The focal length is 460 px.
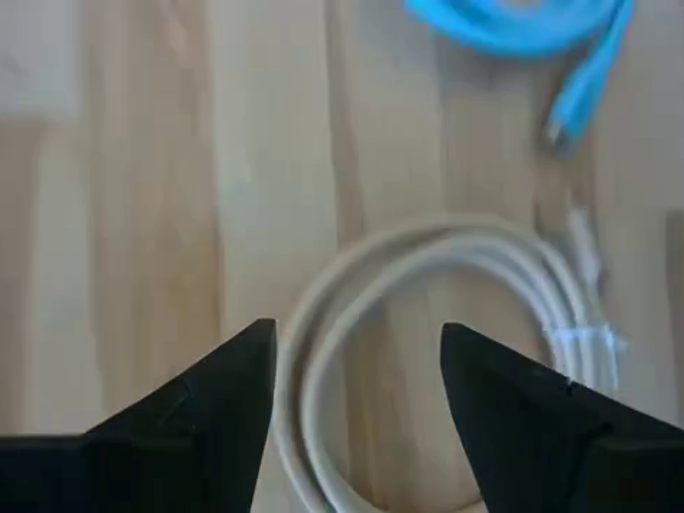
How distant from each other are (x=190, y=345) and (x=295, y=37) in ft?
0.398

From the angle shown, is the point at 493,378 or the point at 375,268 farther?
the point at 375,268

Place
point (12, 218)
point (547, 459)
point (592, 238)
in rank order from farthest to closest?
point (592, 238), point (12, 218), point (547, 459)

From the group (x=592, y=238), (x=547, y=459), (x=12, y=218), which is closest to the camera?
(x=547, y=459)

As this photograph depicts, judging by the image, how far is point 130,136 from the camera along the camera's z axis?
156 millimetres

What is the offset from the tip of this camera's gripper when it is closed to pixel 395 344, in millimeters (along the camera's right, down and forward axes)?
(17, 16, 80)

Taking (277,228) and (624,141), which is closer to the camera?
(277,228)

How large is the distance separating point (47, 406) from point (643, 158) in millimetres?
276

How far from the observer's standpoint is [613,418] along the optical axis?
6.4 cm

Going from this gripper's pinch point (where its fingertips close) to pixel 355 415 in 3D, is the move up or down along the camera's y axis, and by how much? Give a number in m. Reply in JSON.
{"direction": "down", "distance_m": 0.043}

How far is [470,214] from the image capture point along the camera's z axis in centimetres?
20.0

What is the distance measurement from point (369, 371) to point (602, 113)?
0.162 m

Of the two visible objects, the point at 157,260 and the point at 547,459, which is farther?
the point at 157,260

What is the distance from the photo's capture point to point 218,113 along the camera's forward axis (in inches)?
6.53

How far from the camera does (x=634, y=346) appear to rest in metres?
0.231

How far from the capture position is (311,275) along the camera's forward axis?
17.8 centimetres

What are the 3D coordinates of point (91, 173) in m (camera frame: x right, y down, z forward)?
(-0.085, -0.028, 0.152)

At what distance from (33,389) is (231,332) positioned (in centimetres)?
6.8

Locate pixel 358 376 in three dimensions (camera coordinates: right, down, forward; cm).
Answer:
(0.6, 4.8, 18.5)

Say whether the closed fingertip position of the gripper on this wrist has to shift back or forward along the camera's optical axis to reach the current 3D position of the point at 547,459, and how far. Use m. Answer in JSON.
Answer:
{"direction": "back", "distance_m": 0.043}

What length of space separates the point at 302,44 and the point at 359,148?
45 millimetres

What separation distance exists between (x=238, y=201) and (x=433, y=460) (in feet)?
0.441

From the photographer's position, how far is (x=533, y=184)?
0.689 ft

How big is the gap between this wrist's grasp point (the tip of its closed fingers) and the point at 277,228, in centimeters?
7.6

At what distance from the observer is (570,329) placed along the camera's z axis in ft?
0.709

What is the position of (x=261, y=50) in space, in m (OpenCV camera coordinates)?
(-0.030, -0.077, 0.170)

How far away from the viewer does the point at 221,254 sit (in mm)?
167
